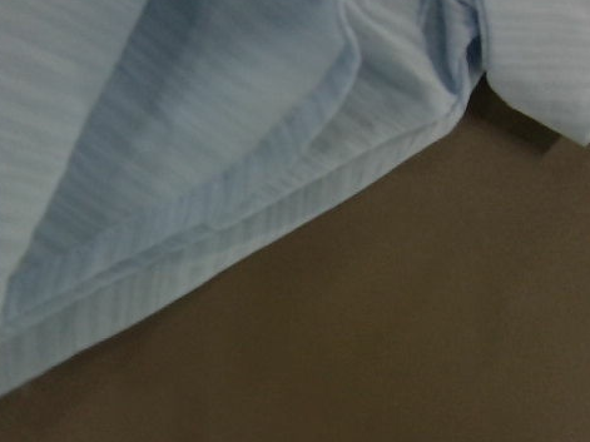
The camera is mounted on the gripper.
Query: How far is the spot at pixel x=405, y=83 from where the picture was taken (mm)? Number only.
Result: 148
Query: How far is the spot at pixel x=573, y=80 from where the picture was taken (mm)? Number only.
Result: 158
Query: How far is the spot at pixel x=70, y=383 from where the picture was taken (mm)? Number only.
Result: 147
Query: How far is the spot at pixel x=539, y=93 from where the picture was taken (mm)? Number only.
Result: 156
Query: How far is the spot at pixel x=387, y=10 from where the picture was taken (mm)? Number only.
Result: 145
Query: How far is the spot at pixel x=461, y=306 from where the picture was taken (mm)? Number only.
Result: 175
